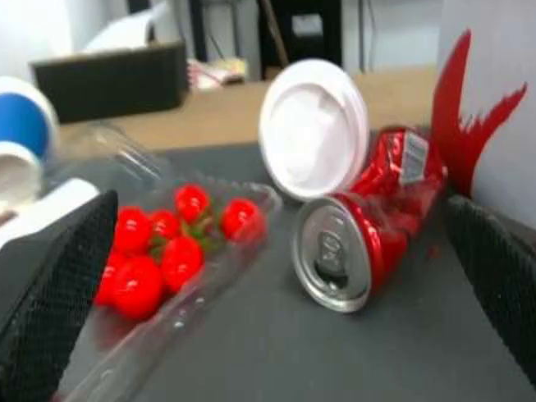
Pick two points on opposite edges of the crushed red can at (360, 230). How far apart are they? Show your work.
Actual size ≈ 13.0 cm
Endpoints: (303, 285), (438, 155)
Size in pixels = √((438 - 303)² + (285 - 155)²) = 187 px
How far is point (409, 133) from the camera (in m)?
0.296
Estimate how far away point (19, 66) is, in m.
0.709
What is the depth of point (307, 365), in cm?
21.4
